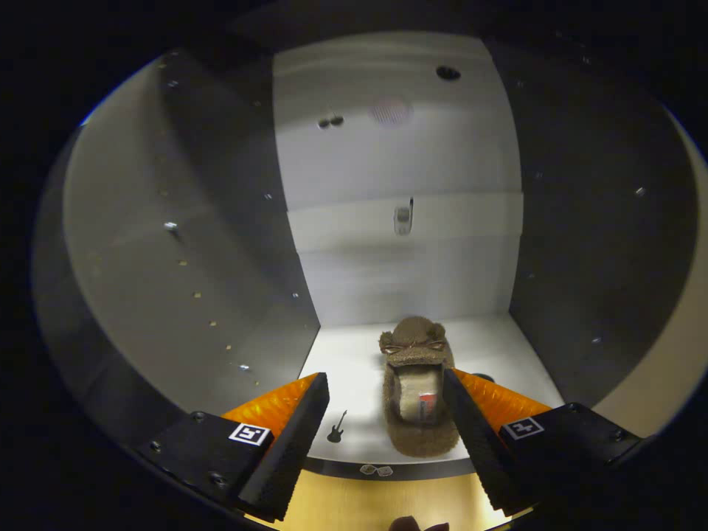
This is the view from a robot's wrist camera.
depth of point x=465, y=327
33.9 cm

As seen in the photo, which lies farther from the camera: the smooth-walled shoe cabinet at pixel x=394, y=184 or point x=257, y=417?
the smooth-walled shoe cabinet at pixel x=394, y=184

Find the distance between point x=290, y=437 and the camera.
7.1 cm

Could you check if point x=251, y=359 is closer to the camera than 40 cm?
yes

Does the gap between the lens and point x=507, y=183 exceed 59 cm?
no

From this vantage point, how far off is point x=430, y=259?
33.9 cm

